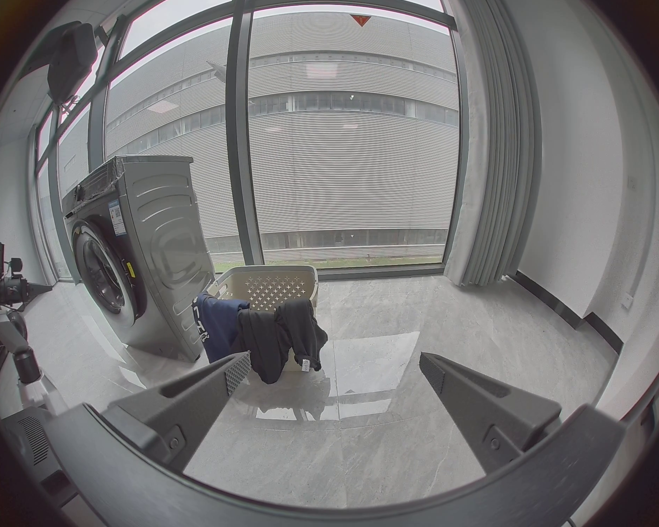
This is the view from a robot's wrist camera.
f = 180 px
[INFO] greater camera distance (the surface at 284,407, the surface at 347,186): the surface at 347,186
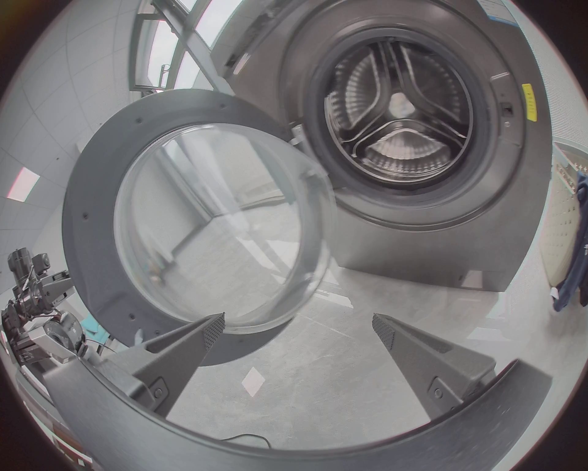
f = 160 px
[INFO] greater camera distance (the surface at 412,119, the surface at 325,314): the surface at 325,314
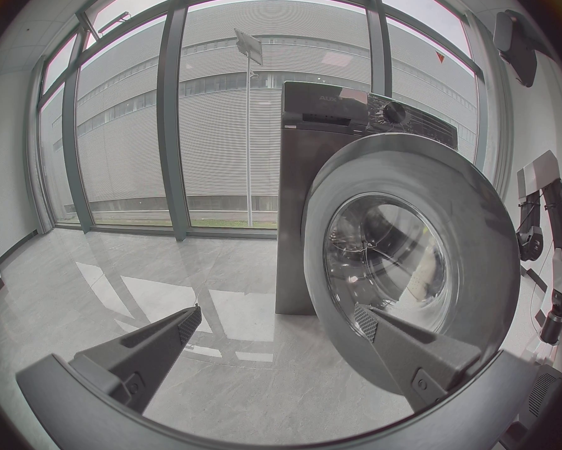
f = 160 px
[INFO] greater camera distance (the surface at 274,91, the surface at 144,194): the surface at 144,194
